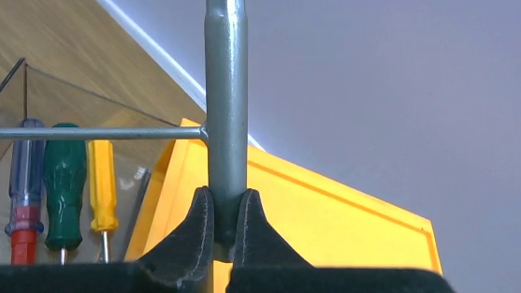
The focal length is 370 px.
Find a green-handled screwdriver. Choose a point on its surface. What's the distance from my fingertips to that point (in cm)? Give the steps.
Where the fingertips would meet: pixel (231, 198), depth: about 14.9 cm
Green-handled screwdriver: pixel (64, 154), depth: about 24.2 cm
Ahead = object depth - fingertip depth = 24.2 - 14.9 = 9.3 cm
Right of the fingertips: about -11.5 cm
Down from the fingertips: about -1.6 cm
Distance = sqrt(ahead^2 + right^2 + down^2) = sqrt(9.3^2 + (-11.5)^2 + (-1.6)^2) = 14.9 cm
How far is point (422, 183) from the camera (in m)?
0.388
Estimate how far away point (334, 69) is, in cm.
37.9
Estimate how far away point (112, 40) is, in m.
0.454
